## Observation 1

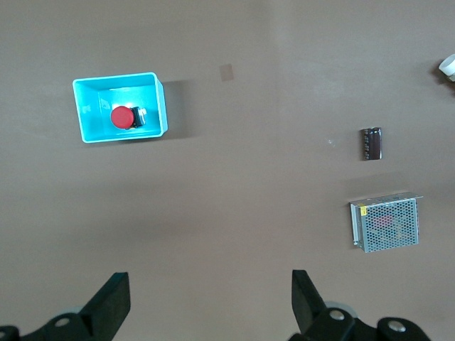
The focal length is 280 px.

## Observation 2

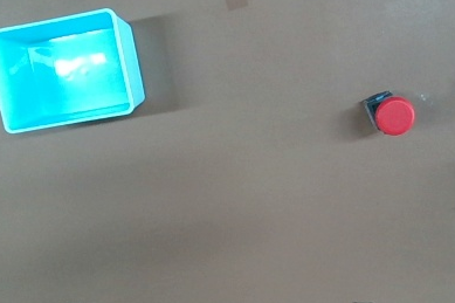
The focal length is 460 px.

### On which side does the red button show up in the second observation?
right

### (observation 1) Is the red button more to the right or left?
left

